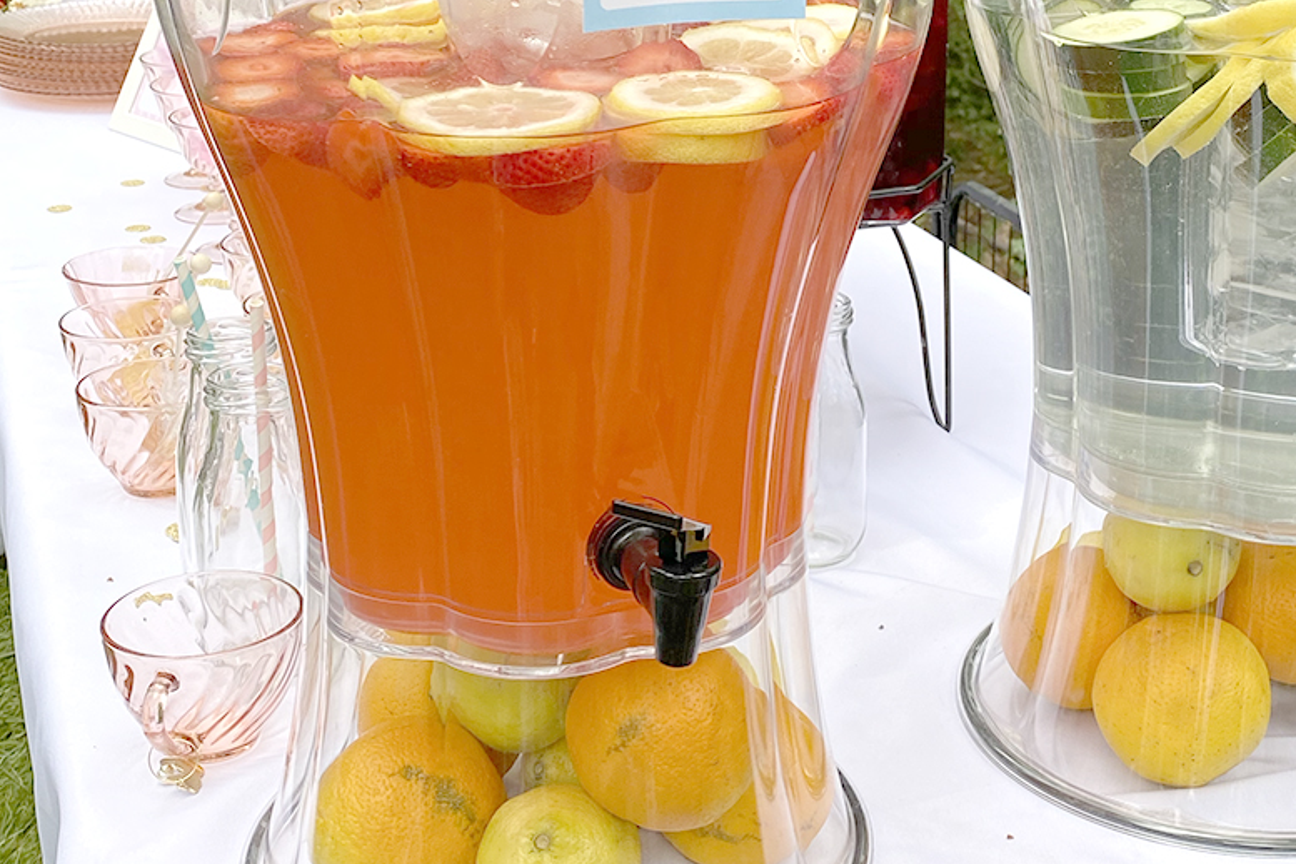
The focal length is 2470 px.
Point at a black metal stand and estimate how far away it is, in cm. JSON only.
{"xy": [944, 237], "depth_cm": 131.1}
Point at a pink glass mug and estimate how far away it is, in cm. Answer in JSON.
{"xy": [202, 664], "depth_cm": 98.9}
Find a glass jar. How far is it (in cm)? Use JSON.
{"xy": [838, 449], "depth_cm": 118.2}
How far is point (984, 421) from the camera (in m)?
1.34
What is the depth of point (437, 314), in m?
0.84
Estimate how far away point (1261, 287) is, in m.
0.95
